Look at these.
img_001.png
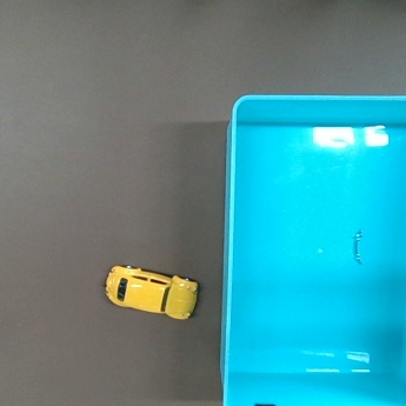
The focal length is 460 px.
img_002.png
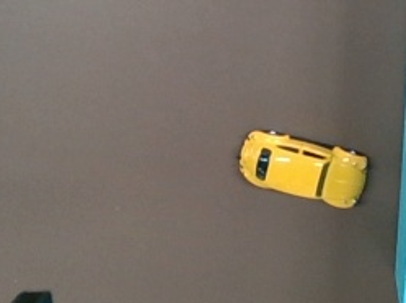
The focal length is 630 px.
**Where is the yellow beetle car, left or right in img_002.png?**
Right

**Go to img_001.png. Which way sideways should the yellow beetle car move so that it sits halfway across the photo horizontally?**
Right

